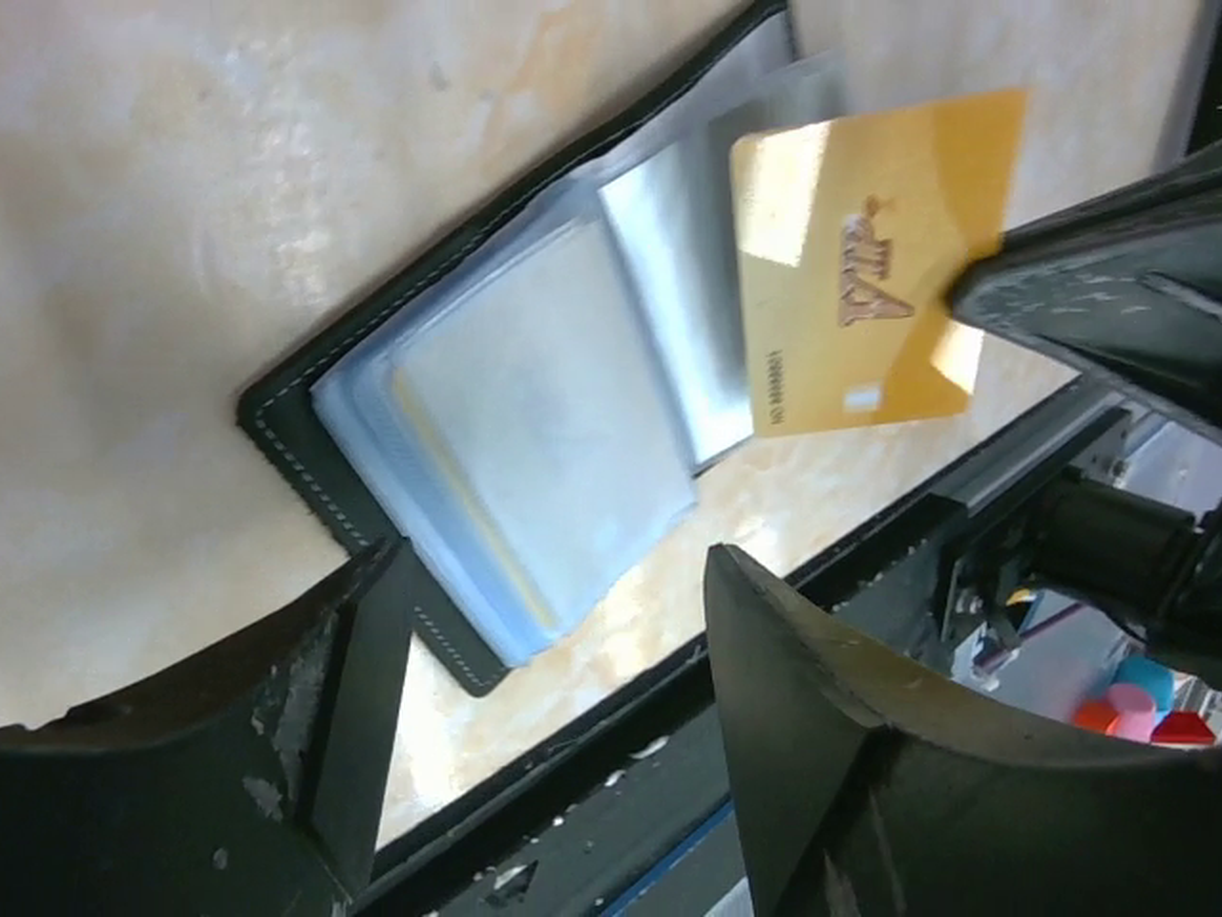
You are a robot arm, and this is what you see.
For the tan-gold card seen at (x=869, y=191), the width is 2.1 inches.
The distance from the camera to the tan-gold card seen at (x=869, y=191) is 6.5 inches.
